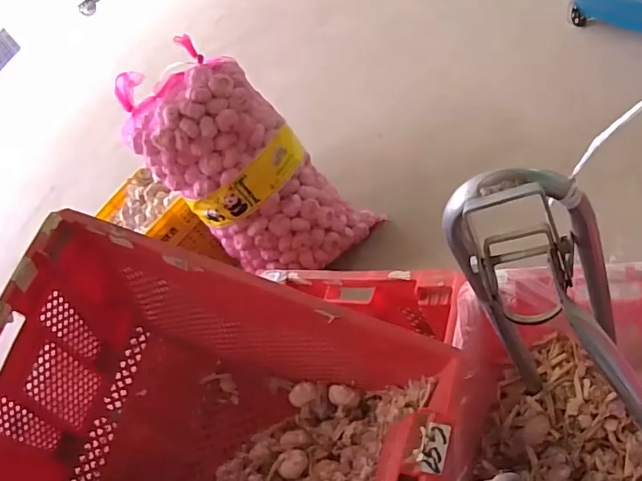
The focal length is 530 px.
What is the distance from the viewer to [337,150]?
6.653 ft

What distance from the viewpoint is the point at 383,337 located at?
0.652 metres

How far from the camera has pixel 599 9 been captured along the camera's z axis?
1453 mm

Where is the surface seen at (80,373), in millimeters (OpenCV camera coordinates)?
(-425, 219, 837)

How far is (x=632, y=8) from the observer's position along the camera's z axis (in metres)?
1.340

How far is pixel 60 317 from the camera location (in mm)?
794

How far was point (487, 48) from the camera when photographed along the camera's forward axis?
1894 mm

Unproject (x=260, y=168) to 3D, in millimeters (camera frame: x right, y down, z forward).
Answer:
(-142, -167, 1220)

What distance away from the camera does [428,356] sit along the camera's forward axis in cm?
64.3

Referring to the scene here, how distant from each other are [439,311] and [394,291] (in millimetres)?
103

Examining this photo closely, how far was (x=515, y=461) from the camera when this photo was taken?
0.679m

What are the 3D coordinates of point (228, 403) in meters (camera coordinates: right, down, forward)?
(-0.173, 0.291, 0.923)

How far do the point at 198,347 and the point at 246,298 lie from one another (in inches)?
11.91

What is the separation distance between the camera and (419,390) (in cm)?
70.9
